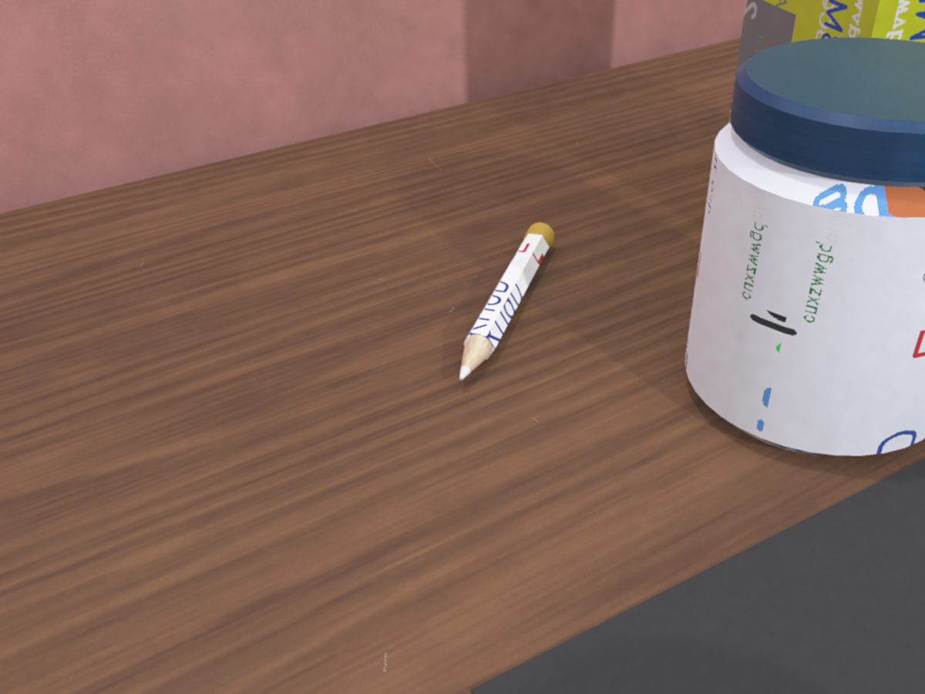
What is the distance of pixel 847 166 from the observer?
19.0 cm

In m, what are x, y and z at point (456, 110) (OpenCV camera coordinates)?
(-0.003, -0.130, 0.474)

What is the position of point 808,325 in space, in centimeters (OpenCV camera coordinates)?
(8.4, -0.5, 21.1)

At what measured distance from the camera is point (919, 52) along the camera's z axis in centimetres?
22.0

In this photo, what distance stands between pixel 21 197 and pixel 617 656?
1.136ft

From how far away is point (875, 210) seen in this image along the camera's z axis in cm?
19.0

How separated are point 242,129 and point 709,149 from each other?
0.763ft

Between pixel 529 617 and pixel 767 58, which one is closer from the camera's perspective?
pixel 529 617

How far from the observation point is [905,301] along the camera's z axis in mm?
201

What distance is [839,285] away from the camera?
7.94 inches

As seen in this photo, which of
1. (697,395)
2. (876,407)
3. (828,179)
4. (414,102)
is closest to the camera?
(828,179)

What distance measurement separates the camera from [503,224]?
35.9cm

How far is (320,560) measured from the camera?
213mm

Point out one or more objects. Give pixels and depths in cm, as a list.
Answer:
- pencil (506, 298): 29.2 cm

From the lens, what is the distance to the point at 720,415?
243mm

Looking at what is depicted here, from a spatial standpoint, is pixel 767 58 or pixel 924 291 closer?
pixel 924 291

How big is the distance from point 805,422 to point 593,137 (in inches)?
9.65

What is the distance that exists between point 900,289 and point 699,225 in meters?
0.157
